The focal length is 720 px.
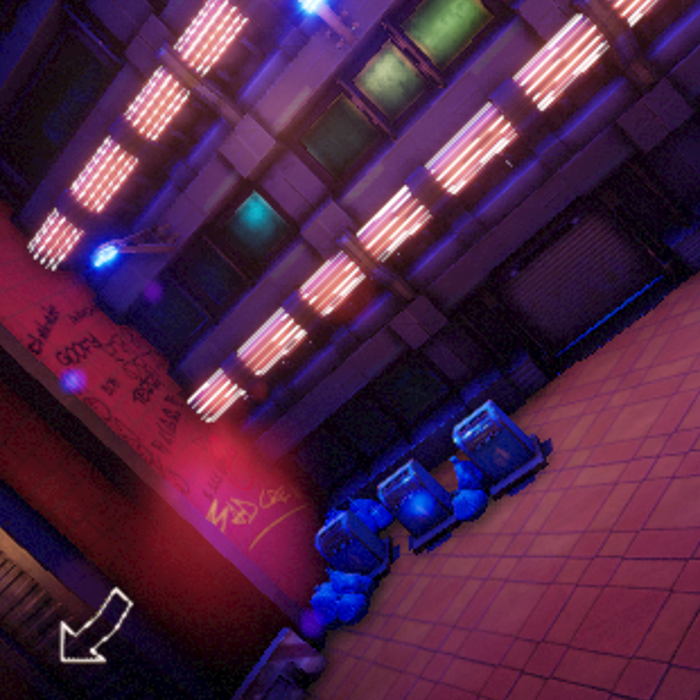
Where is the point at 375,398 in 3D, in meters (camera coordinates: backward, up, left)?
(-15.89, -1.11, -0.45)

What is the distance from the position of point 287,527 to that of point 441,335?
5042mm

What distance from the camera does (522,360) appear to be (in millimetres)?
14969

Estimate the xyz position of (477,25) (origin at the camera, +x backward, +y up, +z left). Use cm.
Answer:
(-1402, 556, -205)

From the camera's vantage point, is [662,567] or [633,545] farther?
[633,545]

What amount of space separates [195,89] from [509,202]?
609cm

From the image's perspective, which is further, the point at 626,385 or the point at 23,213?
the point at 23,213

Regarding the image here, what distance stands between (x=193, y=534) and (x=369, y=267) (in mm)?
5919

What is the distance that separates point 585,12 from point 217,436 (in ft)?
32.1

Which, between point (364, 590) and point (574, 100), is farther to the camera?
point (574, 100)

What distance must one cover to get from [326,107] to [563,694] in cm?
1083

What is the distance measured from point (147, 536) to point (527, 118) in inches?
378

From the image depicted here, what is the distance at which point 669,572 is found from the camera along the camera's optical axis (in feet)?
27.5

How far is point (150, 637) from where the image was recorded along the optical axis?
1252cm

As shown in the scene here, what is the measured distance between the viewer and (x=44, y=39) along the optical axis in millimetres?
14077

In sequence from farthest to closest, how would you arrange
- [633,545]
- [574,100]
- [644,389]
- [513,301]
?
[513,301]
[574,100]
[644,389]
[633,545]

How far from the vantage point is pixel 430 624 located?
1083 centimetres

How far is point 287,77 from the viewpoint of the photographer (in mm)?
13760

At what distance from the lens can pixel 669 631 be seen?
7689 mm

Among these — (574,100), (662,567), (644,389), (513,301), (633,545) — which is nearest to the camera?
(662,567)

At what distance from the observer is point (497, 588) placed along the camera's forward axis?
1039 centimetres

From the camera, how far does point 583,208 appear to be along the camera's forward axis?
14486 millimetres

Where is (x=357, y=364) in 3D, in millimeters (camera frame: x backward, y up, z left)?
(-15200, -367, -60)
